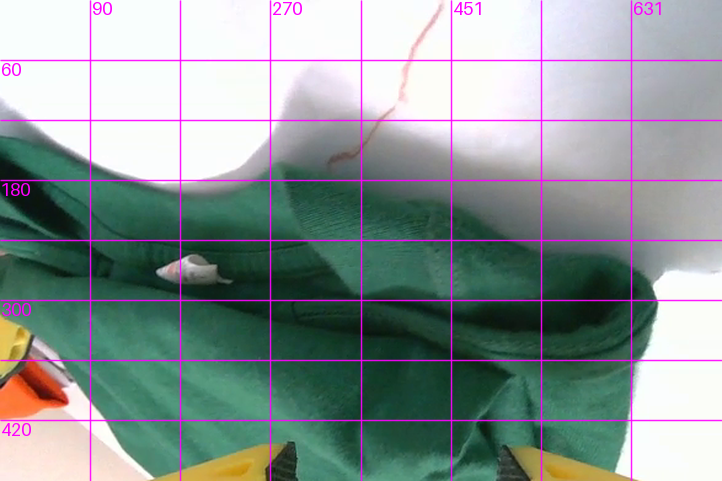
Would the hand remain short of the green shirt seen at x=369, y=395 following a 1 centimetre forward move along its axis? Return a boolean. true
